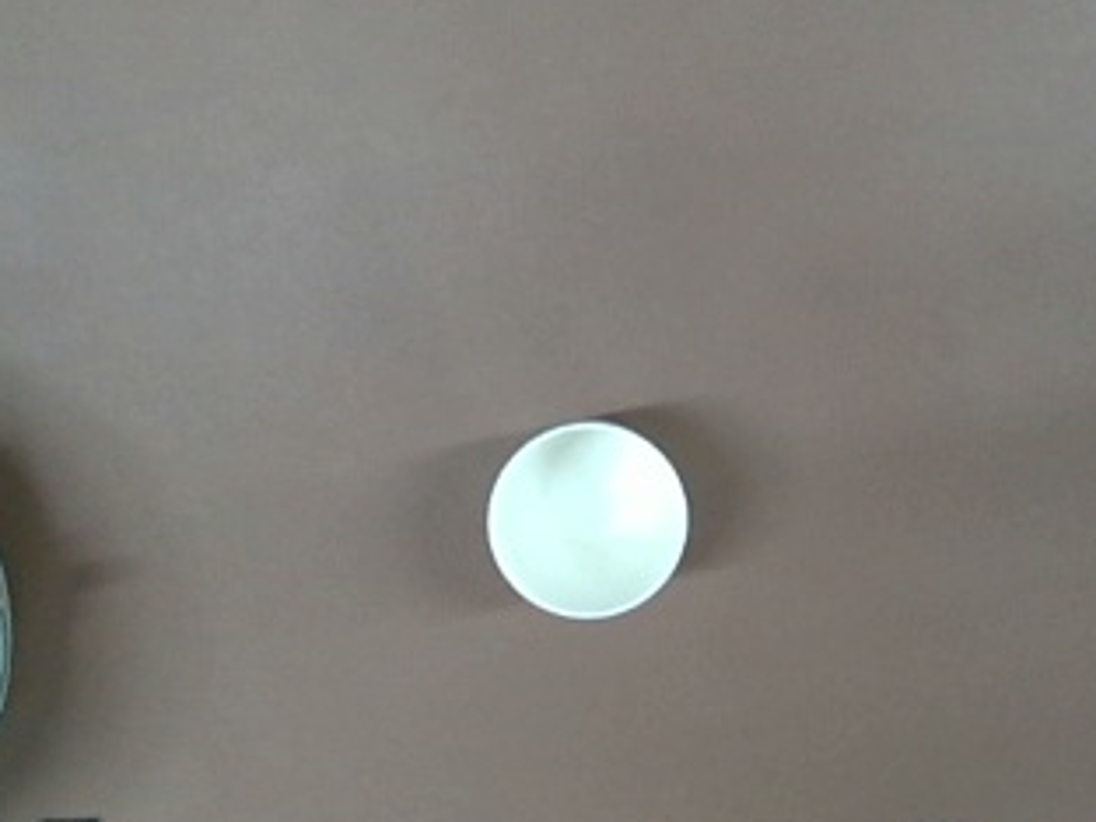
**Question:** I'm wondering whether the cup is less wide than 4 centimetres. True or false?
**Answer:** false

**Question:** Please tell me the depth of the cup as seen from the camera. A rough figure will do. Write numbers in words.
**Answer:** fifty-seven centimetres

